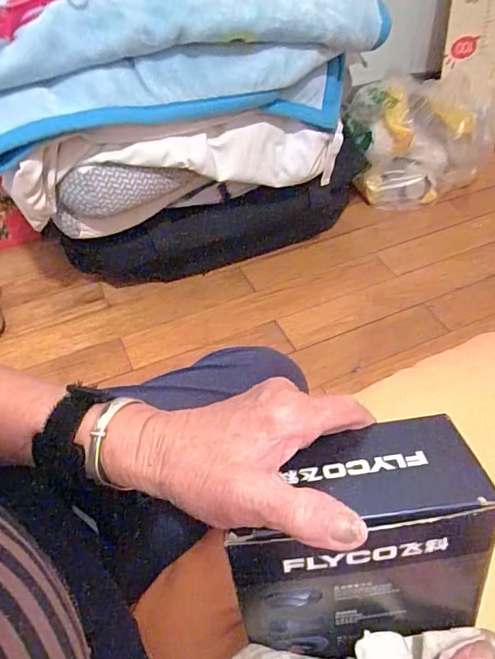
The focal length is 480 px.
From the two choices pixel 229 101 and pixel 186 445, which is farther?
pixel 229 101

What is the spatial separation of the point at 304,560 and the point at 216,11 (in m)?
0.716

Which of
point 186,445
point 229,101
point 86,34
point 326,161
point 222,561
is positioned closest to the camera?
point 186,445

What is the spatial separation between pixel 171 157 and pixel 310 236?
0.424 meters

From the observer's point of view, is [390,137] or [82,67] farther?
[390,137]

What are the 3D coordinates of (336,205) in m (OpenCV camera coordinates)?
(0.188, -0.260, 1.021)

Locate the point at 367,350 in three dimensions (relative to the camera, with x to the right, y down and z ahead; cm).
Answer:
(23.1, 4.2, 91.1)

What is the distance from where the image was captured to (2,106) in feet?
2.179

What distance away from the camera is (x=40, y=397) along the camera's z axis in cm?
27.9

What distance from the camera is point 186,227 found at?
100.5cm

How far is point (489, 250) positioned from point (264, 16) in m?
0.713

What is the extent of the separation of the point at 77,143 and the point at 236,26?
0.286m

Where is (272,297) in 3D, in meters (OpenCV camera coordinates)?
(0.052, -0.067, 1.010)

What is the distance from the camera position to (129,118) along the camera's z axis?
28.51 inches

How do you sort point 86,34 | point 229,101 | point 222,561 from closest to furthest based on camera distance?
point 222,561
point 86,34
point 229,101

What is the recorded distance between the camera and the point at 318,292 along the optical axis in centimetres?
101.3

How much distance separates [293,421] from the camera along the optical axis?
0.797ft

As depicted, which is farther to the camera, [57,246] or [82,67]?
[57,246]

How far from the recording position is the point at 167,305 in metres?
0.989

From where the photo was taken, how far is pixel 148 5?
670 mm

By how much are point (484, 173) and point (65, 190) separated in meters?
1.033

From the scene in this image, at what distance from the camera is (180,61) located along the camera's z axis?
72.0 cm

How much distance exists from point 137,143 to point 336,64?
365 mm
